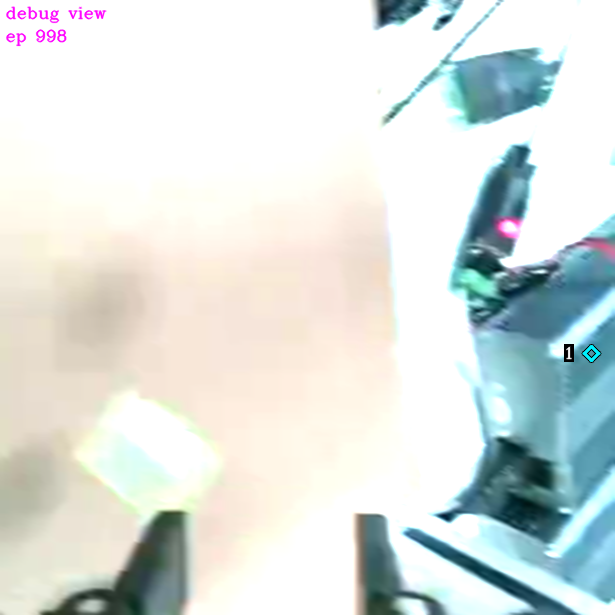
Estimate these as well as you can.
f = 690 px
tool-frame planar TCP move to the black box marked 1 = 15.2cm to the right / 1.0cm up
